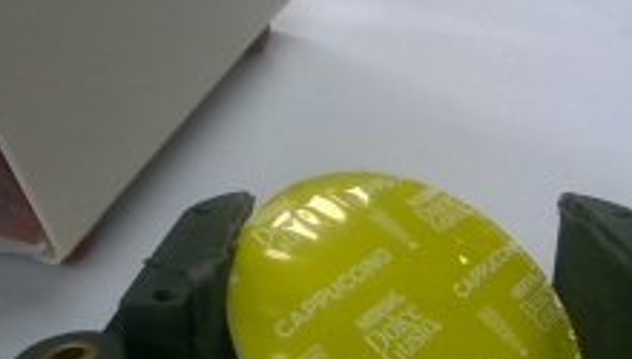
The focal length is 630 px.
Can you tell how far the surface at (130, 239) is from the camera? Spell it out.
twenty centimetres

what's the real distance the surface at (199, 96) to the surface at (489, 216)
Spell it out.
eleven centimetres

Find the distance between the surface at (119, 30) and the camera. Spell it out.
seventeen centimetres

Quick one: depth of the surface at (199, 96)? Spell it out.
twenty-two centimetres

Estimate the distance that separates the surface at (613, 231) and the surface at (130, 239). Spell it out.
sixteen centimetres

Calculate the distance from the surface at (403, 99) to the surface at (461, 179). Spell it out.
five centimetres

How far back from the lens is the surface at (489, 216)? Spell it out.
twenty-one centimetres

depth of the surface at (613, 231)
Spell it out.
eight centimetres

